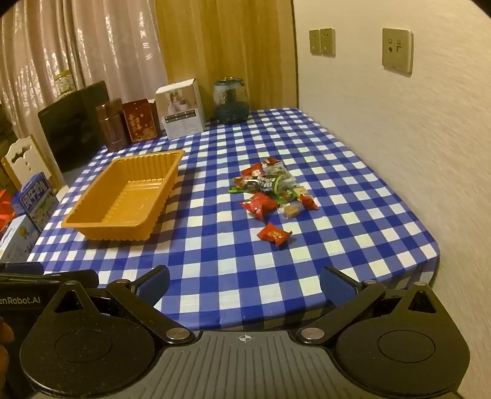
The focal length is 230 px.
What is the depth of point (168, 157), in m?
0.537
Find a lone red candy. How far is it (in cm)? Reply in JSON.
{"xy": [274, 235], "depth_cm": 34.8}
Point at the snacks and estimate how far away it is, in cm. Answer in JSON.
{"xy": [270, 187], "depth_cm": 42.7}
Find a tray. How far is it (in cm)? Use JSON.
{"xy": [123, 229], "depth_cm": 35.5}
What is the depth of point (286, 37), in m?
0.693
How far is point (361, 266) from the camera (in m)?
0.299
